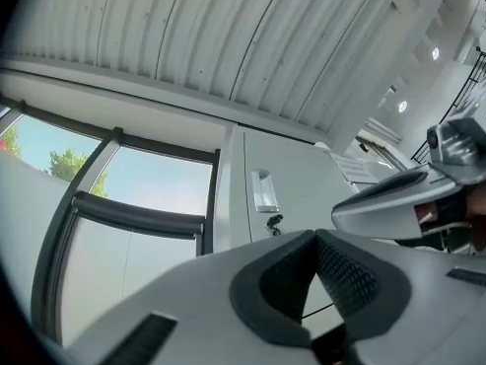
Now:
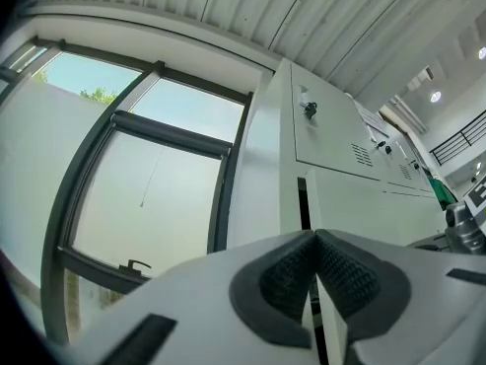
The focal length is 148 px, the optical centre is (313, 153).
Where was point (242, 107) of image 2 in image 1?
[210, 167]
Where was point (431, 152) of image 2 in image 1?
[412, 158]
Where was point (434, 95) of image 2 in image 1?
[400, 105]
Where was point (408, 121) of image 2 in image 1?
[383, 136]
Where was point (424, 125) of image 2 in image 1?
[398, 135]
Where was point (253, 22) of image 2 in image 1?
[209, 73]
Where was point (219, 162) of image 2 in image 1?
[193, 242]
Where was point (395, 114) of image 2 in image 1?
[370, 133]
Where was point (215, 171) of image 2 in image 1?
[191, 252]
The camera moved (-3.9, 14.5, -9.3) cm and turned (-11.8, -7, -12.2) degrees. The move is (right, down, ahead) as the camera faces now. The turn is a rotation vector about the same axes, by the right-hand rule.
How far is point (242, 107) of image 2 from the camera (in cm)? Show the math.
Match in image 1: (210, 167)
Lens distortion: too large to triangulate
Depth by eye ≈ 127.4 cm
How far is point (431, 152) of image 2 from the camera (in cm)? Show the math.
Match in image 1: (412, 158)
Lens distortion: too large to triangulate
Depth by eye ≈ 531.7 cm
